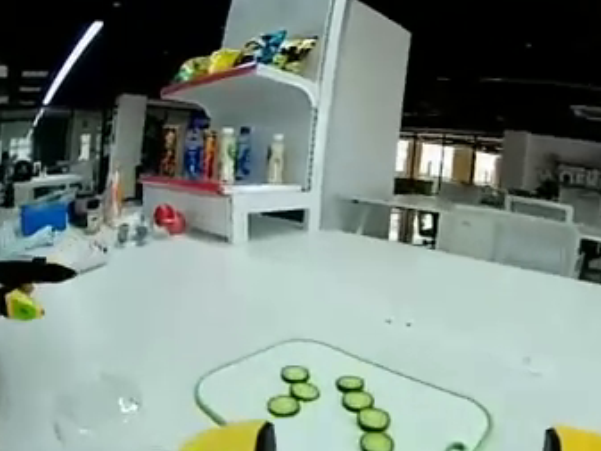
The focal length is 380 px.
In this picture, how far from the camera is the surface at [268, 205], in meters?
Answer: The surface at [268, 205] sits about 1.201m away.
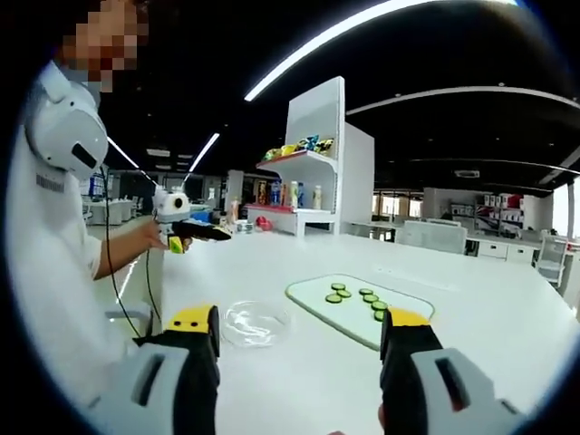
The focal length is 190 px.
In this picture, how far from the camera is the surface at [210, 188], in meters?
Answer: The surface at [210, 188] sits about 6.118m away.
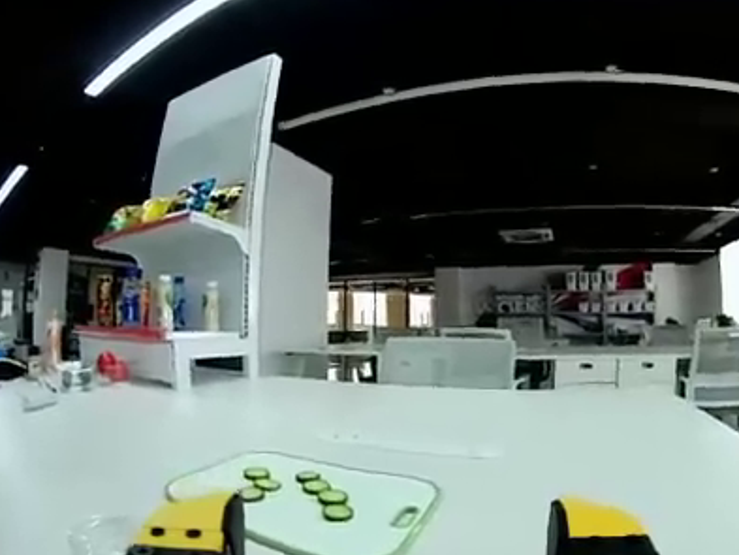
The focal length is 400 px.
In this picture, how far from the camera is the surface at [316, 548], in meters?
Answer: The surface at [316, 548] sits about 0.273m away.
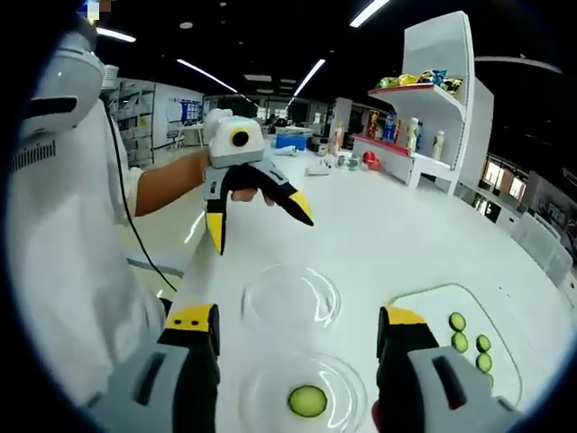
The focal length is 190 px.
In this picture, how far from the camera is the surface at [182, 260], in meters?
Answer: The surface at [182, 260] sits about 0.362m away.
